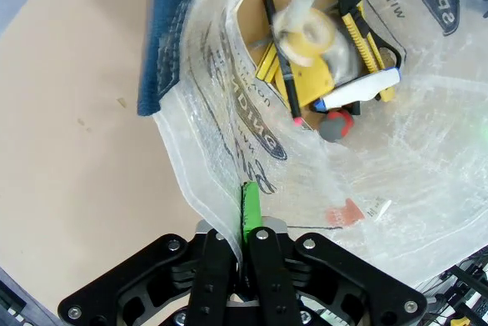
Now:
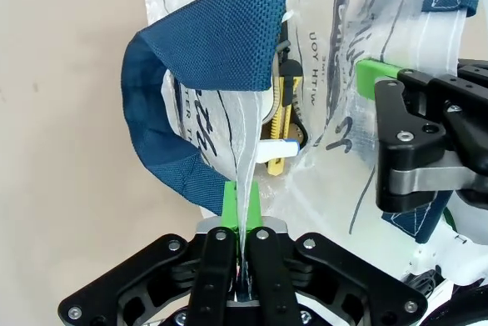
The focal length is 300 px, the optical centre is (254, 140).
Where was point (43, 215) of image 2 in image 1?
[165, 221]
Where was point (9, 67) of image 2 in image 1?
[77, 86]
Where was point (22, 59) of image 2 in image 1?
[88, 72]
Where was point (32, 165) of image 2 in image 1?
[137, 174]
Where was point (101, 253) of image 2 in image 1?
hidden
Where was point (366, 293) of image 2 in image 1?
on the gripper
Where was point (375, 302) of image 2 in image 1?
on the gripper
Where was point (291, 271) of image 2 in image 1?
on the gripper
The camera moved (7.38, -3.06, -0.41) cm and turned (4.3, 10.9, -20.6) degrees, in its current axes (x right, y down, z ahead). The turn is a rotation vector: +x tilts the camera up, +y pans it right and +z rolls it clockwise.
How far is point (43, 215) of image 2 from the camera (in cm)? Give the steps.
In image 1: (165, 221)
Lens distortion: too large to triangulate
Depth by eye ~ 32.5 cm
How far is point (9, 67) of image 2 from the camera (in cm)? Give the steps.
In image 1: (77, 86)
Lens distortion: too large to triangulate
Depth by eye ~ 27.6 cm
